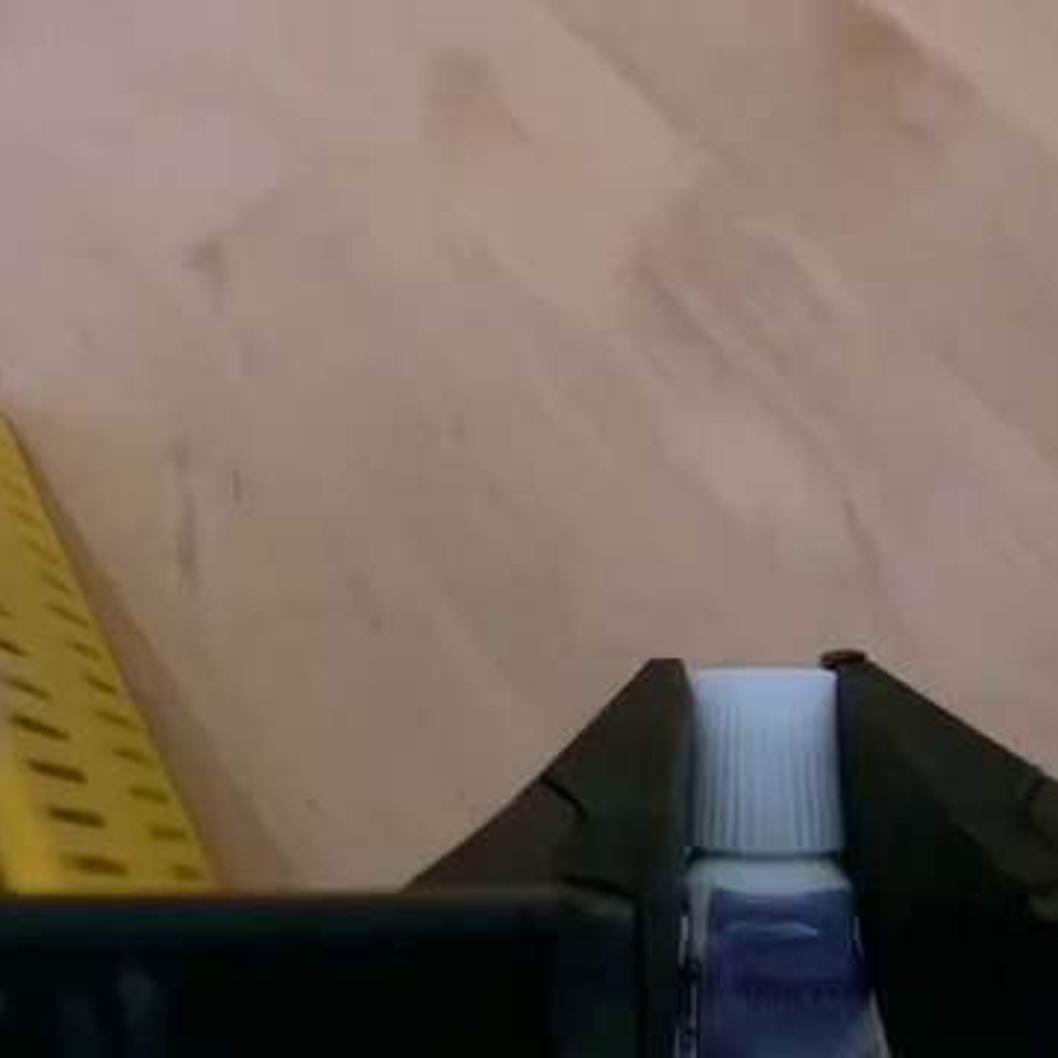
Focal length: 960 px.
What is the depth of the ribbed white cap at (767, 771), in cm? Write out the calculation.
Actual size ≈ 1.9 cm
Endpoints: (767, 668), (767, 856)
Size in the image = 856 − 668 = 188 px
Distance from the camera = focal length × actual size ÷ size in the image = 960 × 1.9 ÷ 188 = 9.7 cm
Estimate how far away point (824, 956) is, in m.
0.083
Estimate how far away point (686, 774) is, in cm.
8.5
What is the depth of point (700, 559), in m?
0.158
